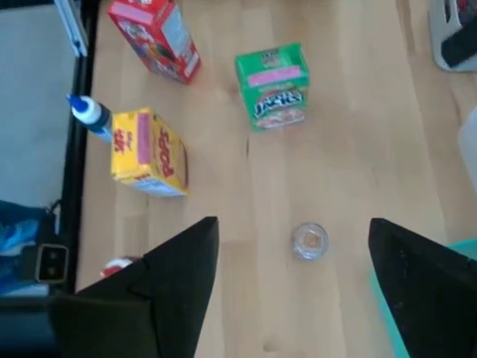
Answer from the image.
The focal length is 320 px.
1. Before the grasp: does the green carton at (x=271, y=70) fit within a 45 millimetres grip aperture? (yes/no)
No.
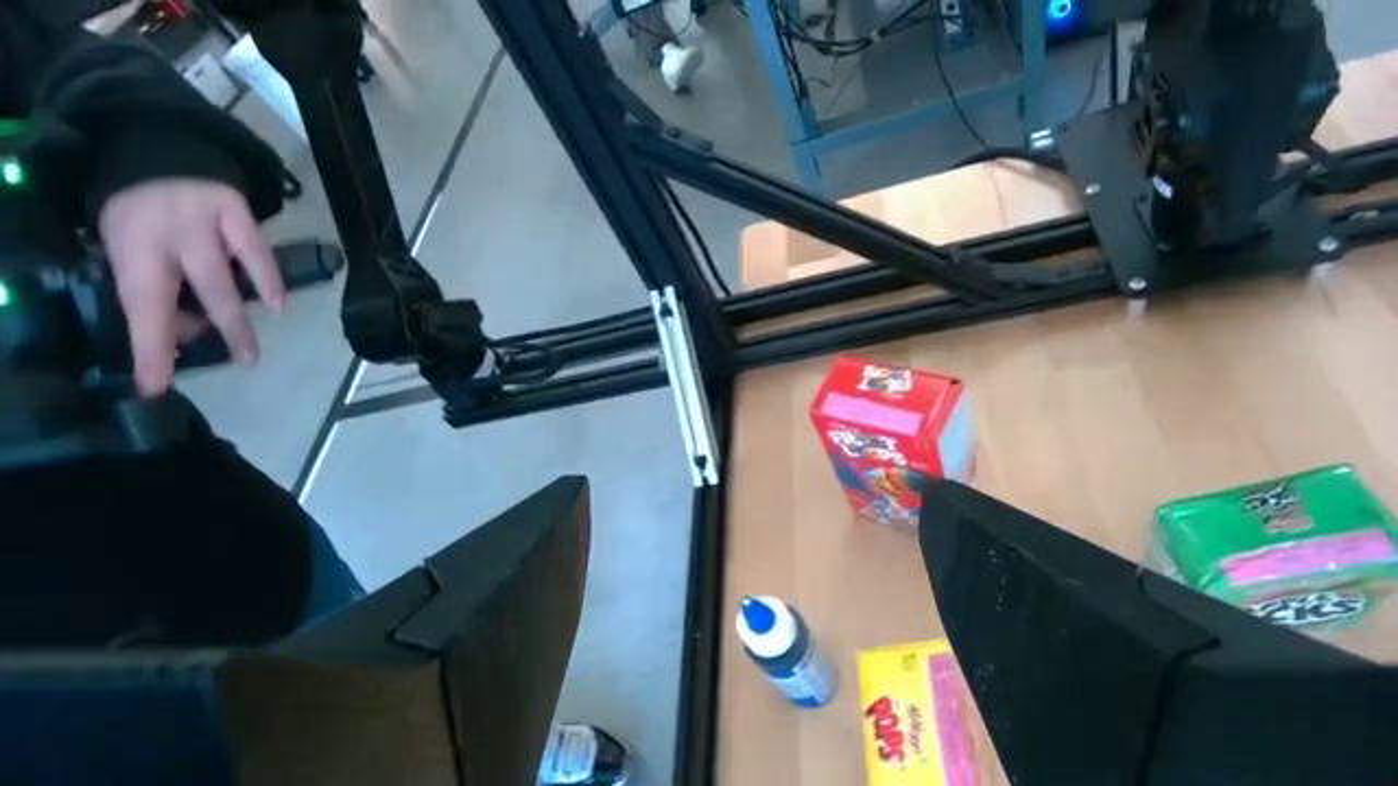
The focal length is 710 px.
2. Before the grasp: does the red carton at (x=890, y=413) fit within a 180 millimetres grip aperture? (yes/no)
Yes.
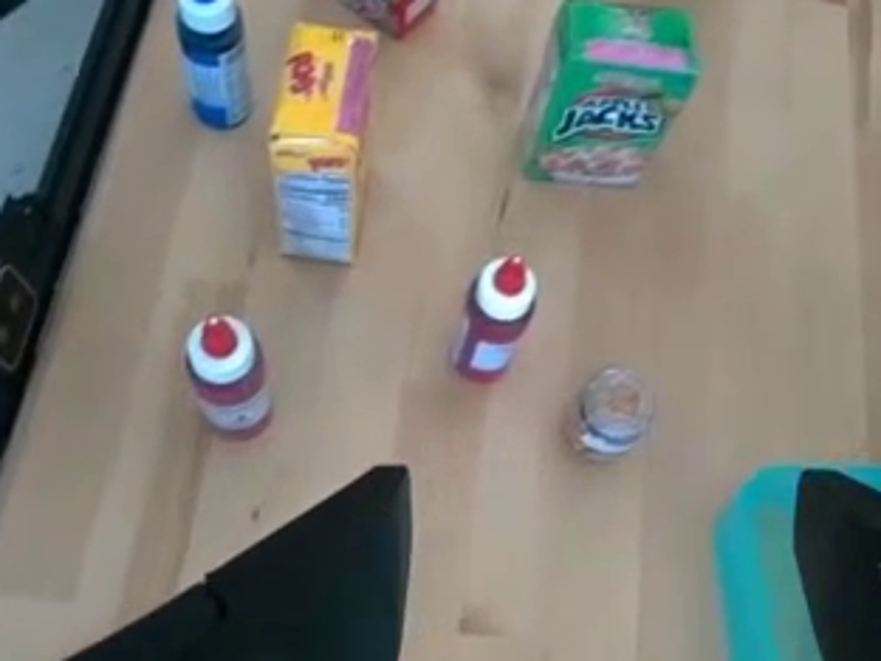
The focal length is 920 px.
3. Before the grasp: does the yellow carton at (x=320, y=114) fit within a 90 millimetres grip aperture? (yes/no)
Yes.
